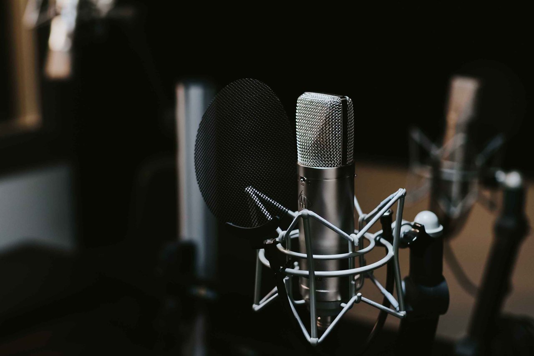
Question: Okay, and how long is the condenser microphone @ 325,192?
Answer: close to 7.5 inches

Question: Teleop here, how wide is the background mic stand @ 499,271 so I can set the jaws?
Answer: 1.4 inches wide.

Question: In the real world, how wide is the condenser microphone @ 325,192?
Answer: Just about 1.8 inches.

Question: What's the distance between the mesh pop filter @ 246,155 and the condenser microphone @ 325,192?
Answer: About 3.0 inches.

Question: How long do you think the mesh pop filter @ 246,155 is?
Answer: Best guess, 4.9 inches.

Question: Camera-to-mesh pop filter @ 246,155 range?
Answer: Close to 29.3 inches.

